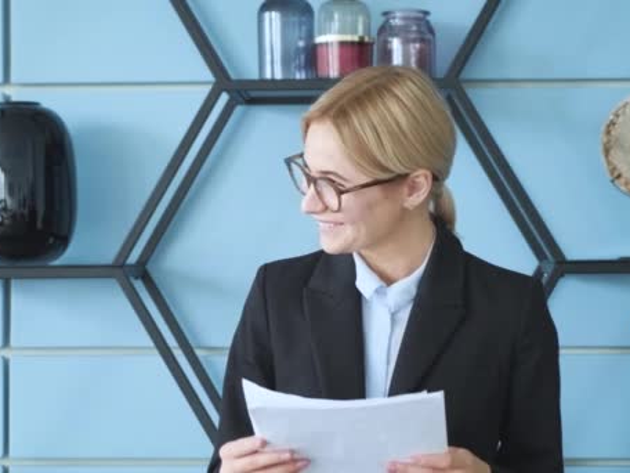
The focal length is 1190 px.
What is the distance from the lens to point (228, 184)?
2462 mm

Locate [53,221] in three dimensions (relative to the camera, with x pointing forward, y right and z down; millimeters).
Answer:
(2298, -507, -28)

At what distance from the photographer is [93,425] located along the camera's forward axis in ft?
8.15

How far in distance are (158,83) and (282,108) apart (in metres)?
0.26

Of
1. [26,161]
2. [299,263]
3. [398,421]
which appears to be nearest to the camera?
[398,421]

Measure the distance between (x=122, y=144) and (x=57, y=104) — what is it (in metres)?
0.16

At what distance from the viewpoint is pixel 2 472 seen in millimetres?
2492

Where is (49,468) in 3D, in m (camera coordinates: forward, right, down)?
(2.49, -0.56, 0.49)

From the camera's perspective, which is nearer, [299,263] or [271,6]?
[299,263]

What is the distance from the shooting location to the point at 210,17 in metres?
2.46

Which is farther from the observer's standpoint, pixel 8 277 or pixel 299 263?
pixel 8 277

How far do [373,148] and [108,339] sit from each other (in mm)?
1111

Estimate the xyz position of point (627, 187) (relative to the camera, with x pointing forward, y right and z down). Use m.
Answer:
(2.34, 0.61, -0.10)

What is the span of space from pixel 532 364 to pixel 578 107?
0.95m

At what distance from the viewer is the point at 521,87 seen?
2.44 m

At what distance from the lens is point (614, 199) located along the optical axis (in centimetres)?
243

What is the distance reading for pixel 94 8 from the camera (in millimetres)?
2469

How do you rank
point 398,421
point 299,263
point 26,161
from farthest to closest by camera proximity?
point 26,161
point 299,263
point 398,421

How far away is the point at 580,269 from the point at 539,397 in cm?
73

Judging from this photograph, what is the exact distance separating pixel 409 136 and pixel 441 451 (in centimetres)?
41

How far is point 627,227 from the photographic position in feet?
7.98

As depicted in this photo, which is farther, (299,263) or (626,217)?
(626,217)

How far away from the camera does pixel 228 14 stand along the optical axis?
246 centimetres
